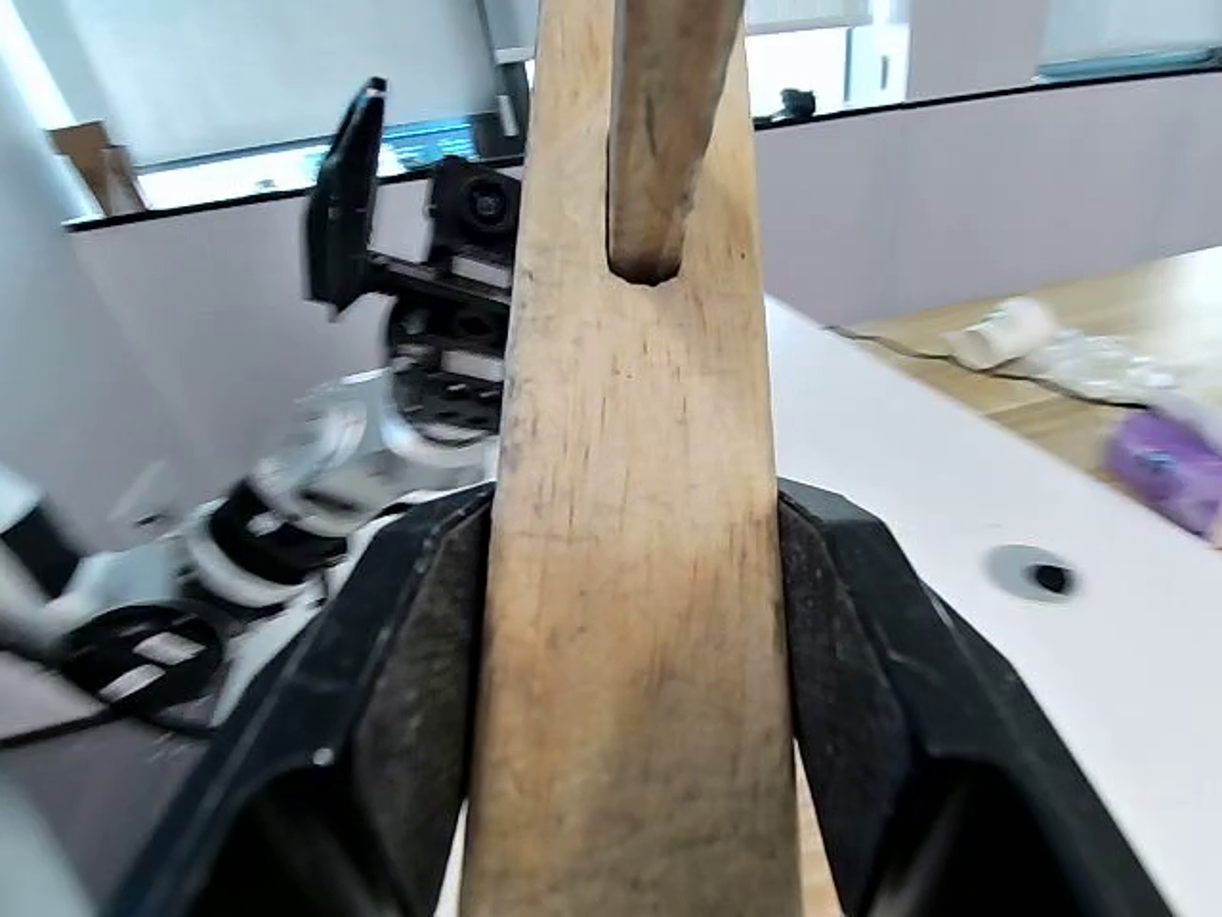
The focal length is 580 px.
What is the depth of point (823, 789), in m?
0.066
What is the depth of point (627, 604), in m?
0.077
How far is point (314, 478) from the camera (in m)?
0.276
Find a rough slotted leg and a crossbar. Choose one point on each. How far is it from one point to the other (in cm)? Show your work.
Rough slotted leg: pixel (631, 383), depth ≈ 8.7 cm
Crossbar: pixel (669, 113), depth ≈ 6.9 cm
Gap in the image plane ≈ 2.9 cm
Depth gap = 8.7 - 6.9 = 1.8 cm
Distance = sqrt(gap in the image plane^2 + depth gap^2) = sqrt(2.9^2 + 1.8^2) = 3.4 cm
